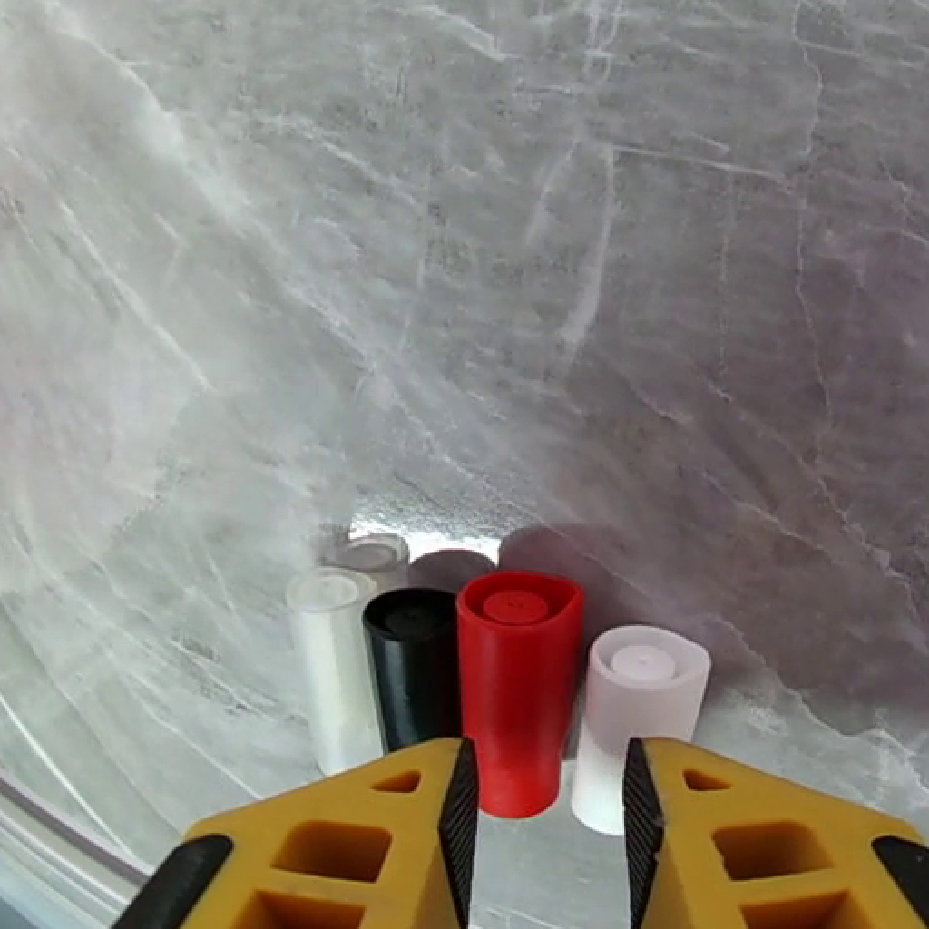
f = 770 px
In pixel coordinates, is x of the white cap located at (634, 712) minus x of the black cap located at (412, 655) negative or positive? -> Positive.
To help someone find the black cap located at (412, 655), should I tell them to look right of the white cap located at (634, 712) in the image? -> No.
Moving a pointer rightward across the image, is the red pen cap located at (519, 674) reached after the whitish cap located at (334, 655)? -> Yes.
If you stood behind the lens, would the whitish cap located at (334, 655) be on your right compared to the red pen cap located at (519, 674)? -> No.
